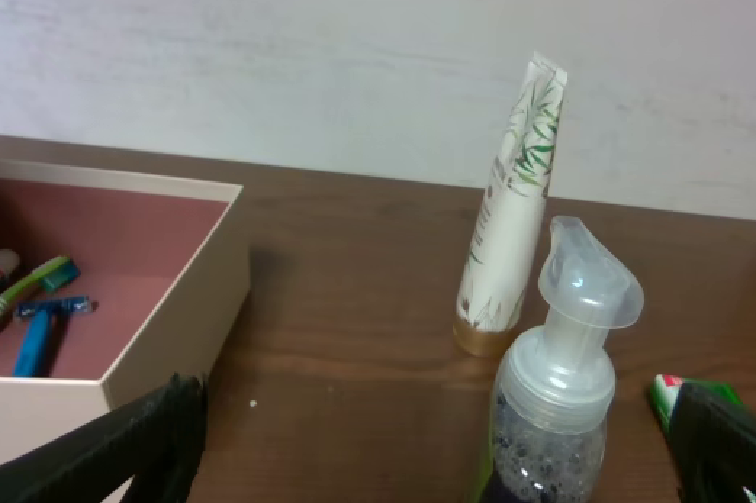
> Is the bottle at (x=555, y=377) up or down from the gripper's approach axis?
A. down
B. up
A. down
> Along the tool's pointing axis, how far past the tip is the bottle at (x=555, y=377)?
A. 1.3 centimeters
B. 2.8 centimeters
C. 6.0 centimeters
C. 6.0 centimeters
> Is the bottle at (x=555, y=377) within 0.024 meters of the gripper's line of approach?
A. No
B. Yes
A. No
